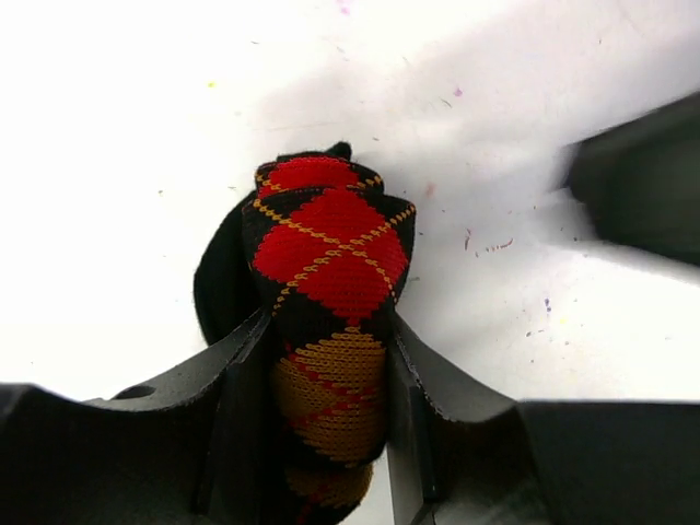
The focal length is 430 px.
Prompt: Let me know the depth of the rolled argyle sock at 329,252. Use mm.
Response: 112 mm

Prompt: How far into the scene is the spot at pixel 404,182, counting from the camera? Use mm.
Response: 174 mm

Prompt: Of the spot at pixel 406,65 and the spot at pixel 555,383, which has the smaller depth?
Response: the spot at pixel 406,65

